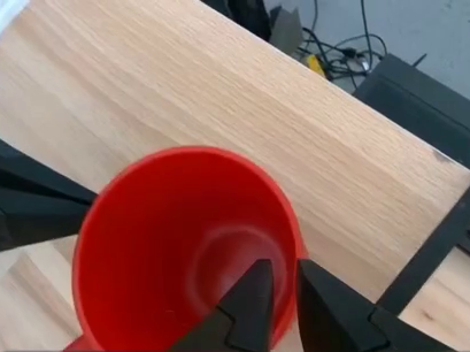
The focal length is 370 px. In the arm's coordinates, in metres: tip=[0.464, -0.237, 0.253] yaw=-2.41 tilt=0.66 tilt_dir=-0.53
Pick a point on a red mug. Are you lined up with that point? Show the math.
Red mug: at (191, 216)
Where the gripper would land if it went straight down: (317, 291)
Gap right in the image: about -0.048 m
Gap up in the image: about 0.030 m
Image right, in the arm's axes = (cos(yaw), sin(yaw)) = (cos(-2.41), sin(-2.41)) = (-0.744, -0.668)
Image up, in the arm's axes = (-sin(yaw), cos(yaw)) = (0.668, -0.744)
Move = gap right * image right + gap up * image up = -0.048 * (-0.744, -0.668) + 0.030 * (0.668, -0.744) = (0.056, 0.010) m
Target = tip + move = (0.464, -0.237) + (0.056, 0.010) = (0.520, -0.227) m
Distance to move = sqrt(0.056^2 + 0.010^2) = 0.057 m
Lined up (within 0.02 m)? 0.057 >= 0.02, so no
